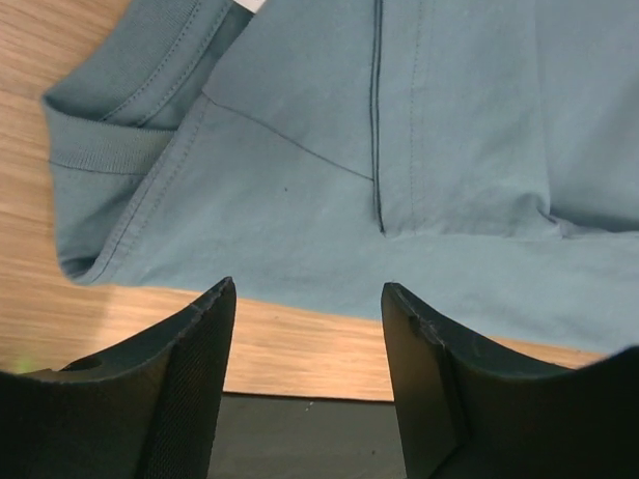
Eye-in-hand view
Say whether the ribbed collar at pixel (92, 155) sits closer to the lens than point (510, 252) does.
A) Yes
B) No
A
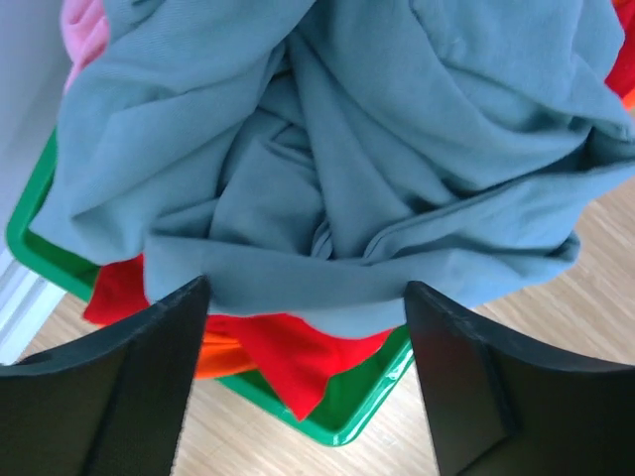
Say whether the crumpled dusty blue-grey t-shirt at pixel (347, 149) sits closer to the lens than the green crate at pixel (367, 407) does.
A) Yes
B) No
A
